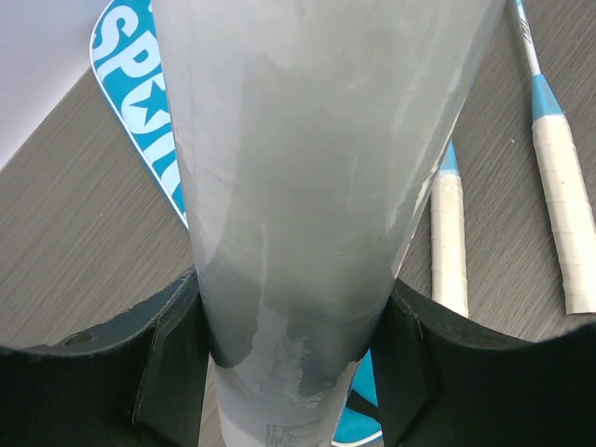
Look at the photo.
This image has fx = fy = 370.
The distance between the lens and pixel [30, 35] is 0.515 m.
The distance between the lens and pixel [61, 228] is 0.466 m.
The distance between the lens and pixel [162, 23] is 0.059 m.
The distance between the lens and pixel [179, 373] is 0.097 m.
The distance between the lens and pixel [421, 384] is 0.081 m.
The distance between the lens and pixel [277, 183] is 0.065 m.
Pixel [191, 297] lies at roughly 0.109 m from the camera.
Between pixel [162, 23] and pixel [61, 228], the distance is 0.498 m.
